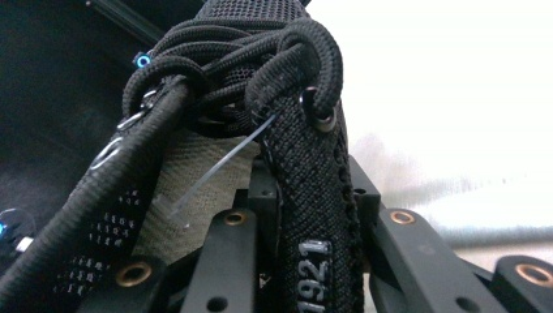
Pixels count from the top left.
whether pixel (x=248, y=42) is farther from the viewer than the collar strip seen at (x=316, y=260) yes
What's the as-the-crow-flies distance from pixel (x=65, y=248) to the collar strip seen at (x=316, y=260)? About 5.7 cm, straight-line.
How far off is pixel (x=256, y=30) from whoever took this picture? Somewhere near 9.6 cm.
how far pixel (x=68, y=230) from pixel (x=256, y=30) Estimated: 7.9 cm.
